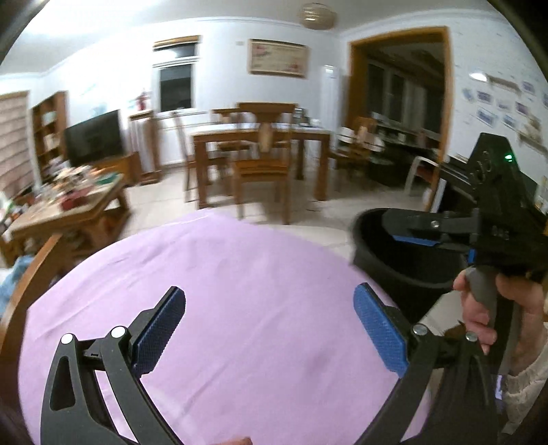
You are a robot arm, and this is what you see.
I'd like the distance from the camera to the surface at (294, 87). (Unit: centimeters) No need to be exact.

Around 310 cm.

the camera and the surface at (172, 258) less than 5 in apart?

No.

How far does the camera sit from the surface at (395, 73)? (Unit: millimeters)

Around 3069 mm.

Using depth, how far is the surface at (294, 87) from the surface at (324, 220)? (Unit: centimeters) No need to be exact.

Around 266 cm.

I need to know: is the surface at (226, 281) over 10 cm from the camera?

Yes.

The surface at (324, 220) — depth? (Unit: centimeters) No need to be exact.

Around 199 cm.

